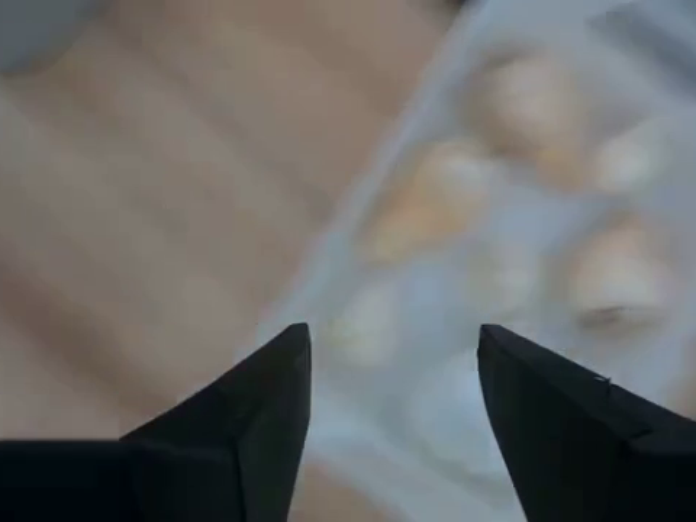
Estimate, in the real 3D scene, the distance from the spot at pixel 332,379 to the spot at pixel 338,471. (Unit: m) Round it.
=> about 0.04 m
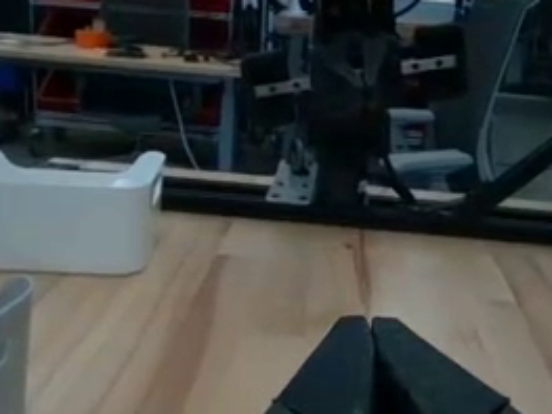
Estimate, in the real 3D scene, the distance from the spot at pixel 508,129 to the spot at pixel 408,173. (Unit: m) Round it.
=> about 3.19 m
